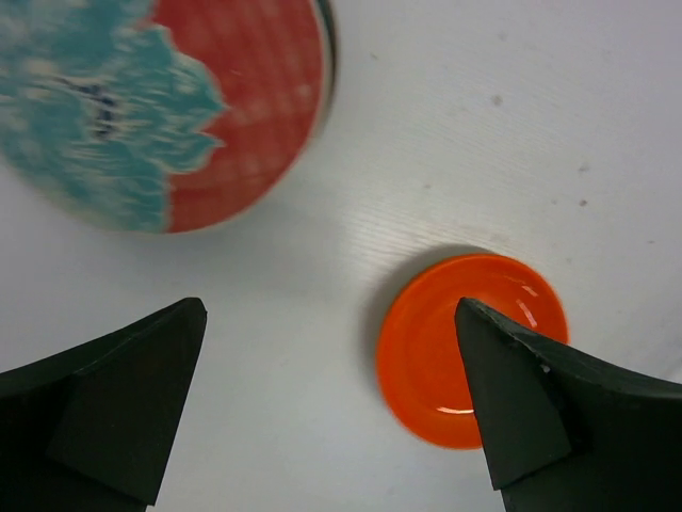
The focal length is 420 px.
> Estimate the camera's range to the spot at (355, 194).
a) 0.309m
b) 0.582m
a) 0.309m
> Depth reading at the spot at (659, 114)?
a) 0.124m
b) 0.200m
c) 0.322m
d) 0.077m
c) 0.322m
> what is distance between the spot at (659, 114) and the spot at (355, 194)
a) 1.028m
b) 0.504m
c) 2.095m
d) 0.247m
d) 0.247m
> The spot at (553, 163) — depth?
a) 0.534m
b) 0.320m
b) 0.320m
> Calculate the distance from the spot at (425, 352) to the spot at (361, 428).
a) 0.037m
b) 0.081m
c) 0.174m
b) 0.081m
> What's the distance to the spot at (660, 128) from the camera position?
a) 0.324m
b) 0.216m
c) 0.725m
d) 0.484m
a) 0.324m
